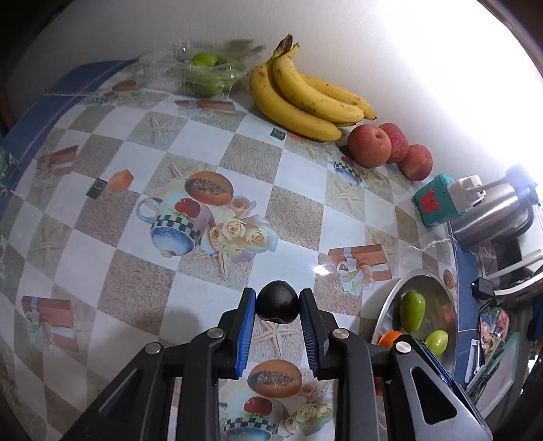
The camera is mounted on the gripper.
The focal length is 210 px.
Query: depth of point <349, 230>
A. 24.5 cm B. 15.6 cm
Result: A.
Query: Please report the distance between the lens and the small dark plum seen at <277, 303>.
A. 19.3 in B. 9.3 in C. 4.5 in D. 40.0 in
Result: C.
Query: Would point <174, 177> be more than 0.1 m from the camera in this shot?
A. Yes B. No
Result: A.
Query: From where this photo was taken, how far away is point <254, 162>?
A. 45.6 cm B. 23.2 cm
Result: B.
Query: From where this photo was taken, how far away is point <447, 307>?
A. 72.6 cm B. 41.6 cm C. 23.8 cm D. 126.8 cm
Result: C.
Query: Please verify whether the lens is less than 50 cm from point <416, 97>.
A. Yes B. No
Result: A.
